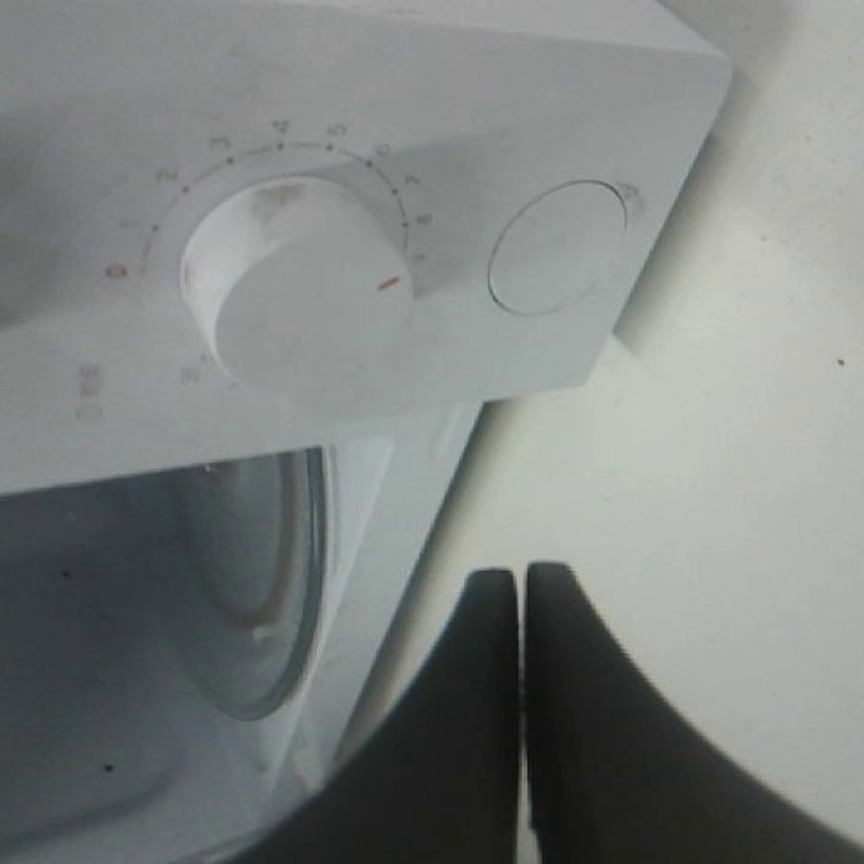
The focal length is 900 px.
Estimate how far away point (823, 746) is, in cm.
19.2
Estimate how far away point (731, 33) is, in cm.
20.3
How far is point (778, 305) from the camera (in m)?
0.197
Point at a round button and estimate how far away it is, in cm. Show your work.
Location: (557, 247)
Edges: (501, 305), (614, 191)
Apparent size = √((614 − 501)² + (305 − 191)²) = 161 px
Physical size ≈ 3.1 cm
Depth = focal length × physical size / apparent size = 900 × 3.1 / 161 = 17.3 cm
